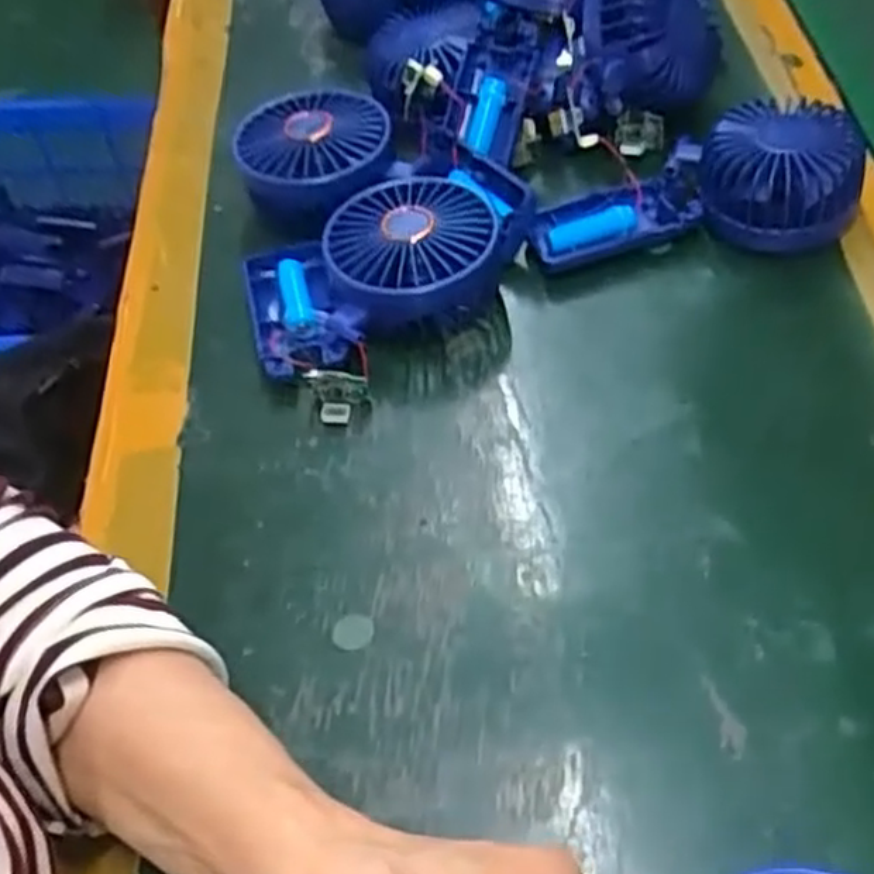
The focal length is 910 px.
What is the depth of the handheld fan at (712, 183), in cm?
48.4
